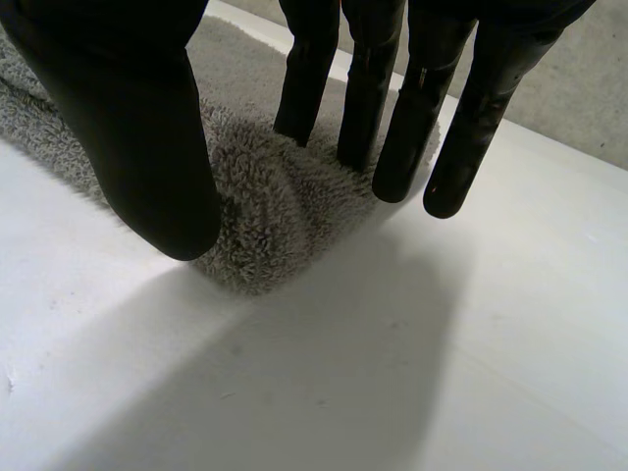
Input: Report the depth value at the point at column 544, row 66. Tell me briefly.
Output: 20.3 in or so.
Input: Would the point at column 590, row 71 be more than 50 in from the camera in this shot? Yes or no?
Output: no
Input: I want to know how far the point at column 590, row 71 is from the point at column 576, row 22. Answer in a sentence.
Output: My estimate is 2.5 in.
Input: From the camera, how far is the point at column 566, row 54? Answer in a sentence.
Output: The point at column 566, row 54 sits about 19.6 in away.
